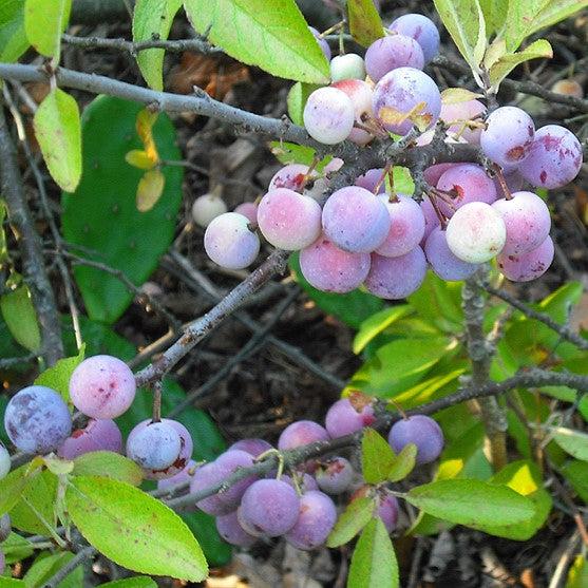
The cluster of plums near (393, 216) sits 34.7cm from the camera.
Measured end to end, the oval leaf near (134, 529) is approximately 4.4cm.
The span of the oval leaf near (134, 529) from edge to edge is 2.0cm.
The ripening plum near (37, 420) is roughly 1.8cm across.
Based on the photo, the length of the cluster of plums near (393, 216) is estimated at 10.1cm.
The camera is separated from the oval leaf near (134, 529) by 36.8cm.
